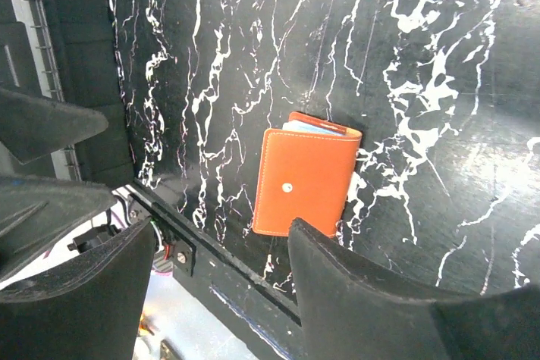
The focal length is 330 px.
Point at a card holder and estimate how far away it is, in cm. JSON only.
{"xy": [307, 163], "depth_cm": 27.5}
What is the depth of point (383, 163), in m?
0.27
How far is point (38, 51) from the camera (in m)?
0.44
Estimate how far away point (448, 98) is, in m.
0.22
